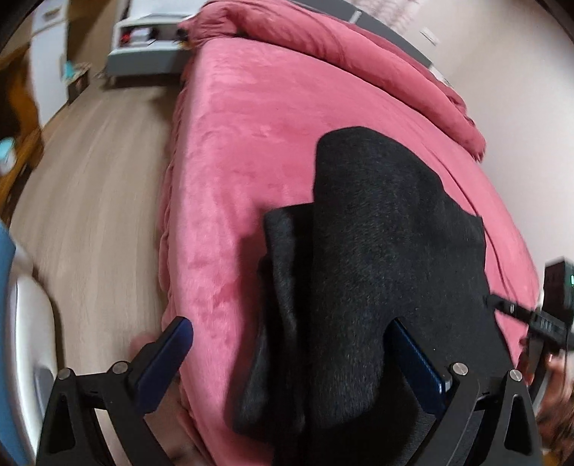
which is deeper the wooden floor @ [95, 198] or the pink bed @ [246, 145]
(A) the pink bed
(B) the wooden floor
B
Camera-to-point at [395, 184] range?
(A) 4 centimetres
(B) 13 centimetres
(C) 7 centimetres
(D) 25 centimetres
B
Under 20 centimetres from the camera, the point at [248, 116]?
(A) Yes
(B) No
B
Which of the point at [379, 403] and the point at [303, 278] is at the greater distance from the camera?
(A) the point at [379, 403]
(B) the point at [303, 278]
B
The pink bed @ [246, 145] from the wooden floor @ [95, 198], distance?
(A) 28 centimetres
(B) 44 centimetres
(C) 112 centimetres
(D) 71 centimetres
D
How far off is the point at [344, 424] from whoever took this picture?
(A) 7 centimetres
(B) 12 centimetres
A
